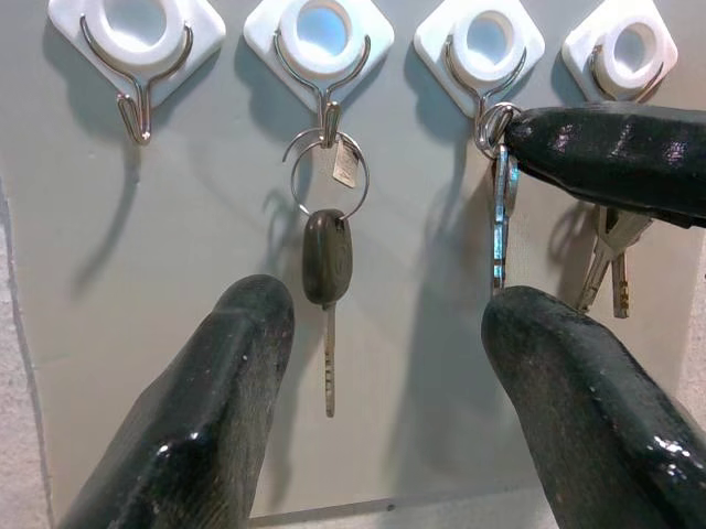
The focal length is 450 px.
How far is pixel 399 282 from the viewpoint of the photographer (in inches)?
7.24

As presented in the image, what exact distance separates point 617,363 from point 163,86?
15.1 cm

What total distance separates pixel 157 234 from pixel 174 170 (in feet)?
0.08

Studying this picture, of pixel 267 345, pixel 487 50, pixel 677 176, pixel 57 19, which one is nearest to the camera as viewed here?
pixel 267 345

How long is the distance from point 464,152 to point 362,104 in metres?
0.04

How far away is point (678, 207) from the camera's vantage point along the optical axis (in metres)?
0.12

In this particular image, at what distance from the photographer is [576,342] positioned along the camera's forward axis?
7.1 cm

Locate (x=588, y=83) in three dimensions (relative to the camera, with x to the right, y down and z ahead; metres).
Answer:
(0.092, -0.069, 0.176)

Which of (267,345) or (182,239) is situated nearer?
(267,345)

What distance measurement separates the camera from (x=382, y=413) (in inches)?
7.80

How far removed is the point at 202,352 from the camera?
69 mm

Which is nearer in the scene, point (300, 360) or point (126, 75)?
point (126, 75)

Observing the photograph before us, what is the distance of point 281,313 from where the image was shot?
9.3 centimetres

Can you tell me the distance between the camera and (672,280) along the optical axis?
0.686 feet

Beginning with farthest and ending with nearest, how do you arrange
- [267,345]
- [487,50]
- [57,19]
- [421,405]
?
[421,405] > [487,50] > [57,19] > [267,345]

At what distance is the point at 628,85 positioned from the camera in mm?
175

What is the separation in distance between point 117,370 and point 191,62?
116 mm

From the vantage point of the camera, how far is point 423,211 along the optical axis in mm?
178

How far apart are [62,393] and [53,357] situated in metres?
0.01

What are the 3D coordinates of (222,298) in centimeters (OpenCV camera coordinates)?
(-2.7, 0.8, 9.2)

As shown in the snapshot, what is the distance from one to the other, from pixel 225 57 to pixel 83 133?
0.05 metres

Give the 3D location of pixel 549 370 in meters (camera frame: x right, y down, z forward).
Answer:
(0.032, 0.018, 0.074)

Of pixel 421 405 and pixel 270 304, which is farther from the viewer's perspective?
pixel 421 405
